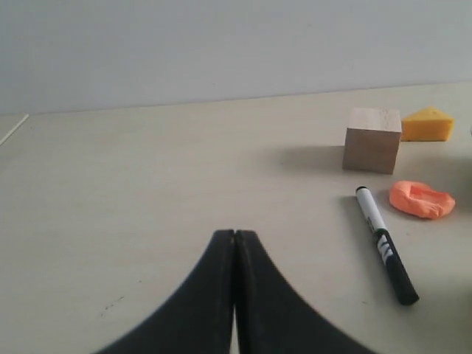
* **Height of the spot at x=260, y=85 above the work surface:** 2 centimeters.
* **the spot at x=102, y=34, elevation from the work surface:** 13 centimeters.
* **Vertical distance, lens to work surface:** 27 centimeters.
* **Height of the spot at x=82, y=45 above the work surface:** 12 centimeters.
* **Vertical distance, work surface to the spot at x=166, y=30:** 13 centimeters.
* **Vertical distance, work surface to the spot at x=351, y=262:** 0 centimeters.
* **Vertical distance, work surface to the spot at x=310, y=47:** 9 centimeters.
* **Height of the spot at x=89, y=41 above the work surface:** 12 centimeters.
